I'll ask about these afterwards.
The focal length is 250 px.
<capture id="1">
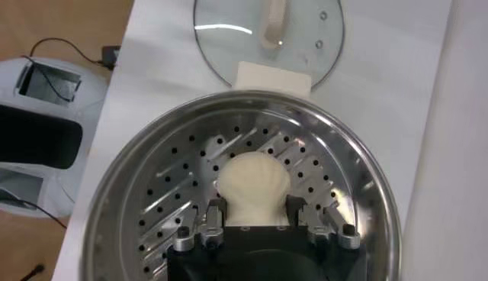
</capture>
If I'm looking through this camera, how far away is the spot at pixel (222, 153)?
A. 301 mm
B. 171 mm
A. 301 mm
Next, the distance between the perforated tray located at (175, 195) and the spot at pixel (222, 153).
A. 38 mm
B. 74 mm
B. 74 mm
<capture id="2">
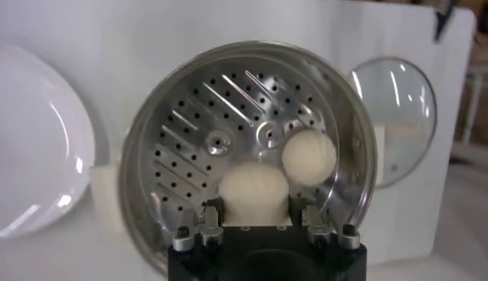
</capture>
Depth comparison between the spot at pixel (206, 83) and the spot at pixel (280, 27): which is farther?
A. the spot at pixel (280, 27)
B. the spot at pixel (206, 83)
A. the spot at pixel (280, 27)
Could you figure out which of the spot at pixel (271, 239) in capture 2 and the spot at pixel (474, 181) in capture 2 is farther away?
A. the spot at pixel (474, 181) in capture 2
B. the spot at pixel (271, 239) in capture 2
A. the spot at pixel (474, 181) in capture 2
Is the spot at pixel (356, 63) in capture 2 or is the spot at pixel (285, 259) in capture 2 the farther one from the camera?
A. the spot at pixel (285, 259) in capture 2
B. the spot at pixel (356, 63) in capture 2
B. the spot at pixel (356, 63) in capture 2
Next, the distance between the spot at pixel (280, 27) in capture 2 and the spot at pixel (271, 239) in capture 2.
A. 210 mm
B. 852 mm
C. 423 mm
C. 423 mm
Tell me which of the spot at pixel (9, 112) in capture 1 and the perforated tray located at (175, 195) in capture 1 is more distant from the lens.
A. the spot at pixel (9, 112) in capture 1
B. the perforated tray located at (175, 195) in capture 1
A. the spot at pixel (9, 112) in capture 1
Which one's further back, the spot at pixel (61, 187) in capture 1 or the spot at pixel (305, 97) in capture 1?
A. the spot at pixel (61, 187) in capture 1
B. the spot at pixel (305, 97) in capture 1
A. the spot at pixel (61, 187) in capture 1
